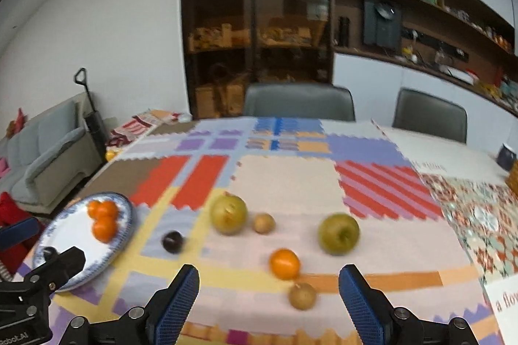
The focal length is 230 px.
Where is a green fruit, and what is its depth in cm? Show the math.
Pixel: (339, 231)
Edge pixels: (338, 213), (338, 255)
Span in the image = 255 - 213 = 42 px
Physical span ~ 4.7 cm
Distance from the camera = focal length * physical span / span in the image = 230 * 4.7 / 42 = 25.7 cm
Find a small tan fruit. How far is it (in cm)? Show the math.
Pixel: (264, 223)
Edge pixels: (253, 223), (275, 223)
Span in the image = 275 - 253 = 22 px
Physical span ~ 2.7 cm
Distance from the camera = focal length * physical span / span in the image = 230 * 2.7 / 22 = 28.2 cm
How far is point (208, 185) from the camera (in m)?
0.37
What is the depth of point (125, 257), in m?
0.25
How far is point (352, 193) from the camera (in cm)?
35.3
